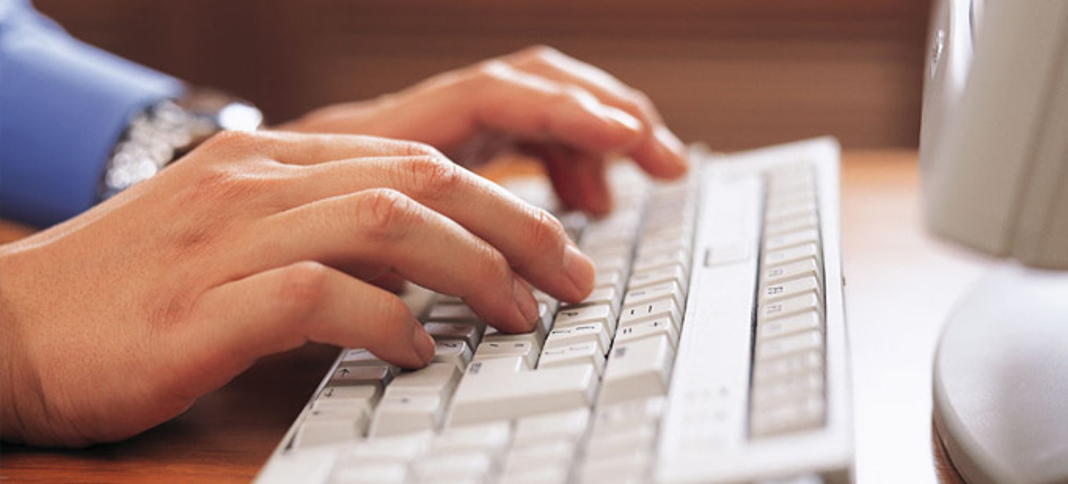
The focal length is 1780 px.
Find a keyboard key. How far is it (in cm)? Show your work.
Pixel: (520, 393)
Edge pixels: (453, 401), (596, 384)
Span in pixels = sqrt((596 - 453)^2 + (401 - 384)^2) = 144 px
True span ≈ 3.7 cm
Depth = focal length * true span / span in pixels = 1780 * 3.7 / 144 = 45.7 cm
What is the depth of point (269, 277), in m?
0.470
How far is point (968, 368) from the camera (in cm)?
49.5
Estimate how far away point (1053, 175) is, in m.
0.434
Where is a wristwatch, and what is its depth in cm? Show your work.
Pixel: (171, 135)
Edge pixels: (98, 189), (241, 99)
Span in pixels = sqrt((241 - 98)^2 + (189 - 99)^2) = 169 px
True span ≈ 6.5 cm
Depth = focal length * true span / span in pixels = 1780 * 6.5 / 169 = 68.5 cm
